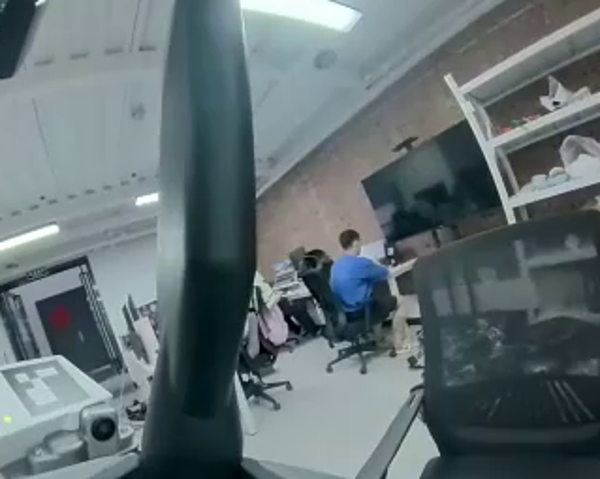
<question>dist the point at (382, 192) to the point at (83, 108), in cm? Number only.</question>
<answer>296</answer>
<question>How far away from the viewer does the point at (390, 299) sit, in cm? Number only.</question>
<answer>297</answer>
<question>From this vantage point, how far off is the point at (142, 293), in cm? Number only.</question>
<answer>477</answer>
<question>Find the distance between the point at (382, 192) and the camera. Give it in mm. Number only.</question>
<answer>3244</answer>
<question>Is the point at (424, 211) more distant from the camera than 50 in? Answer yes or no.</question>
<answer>Yes</answer>
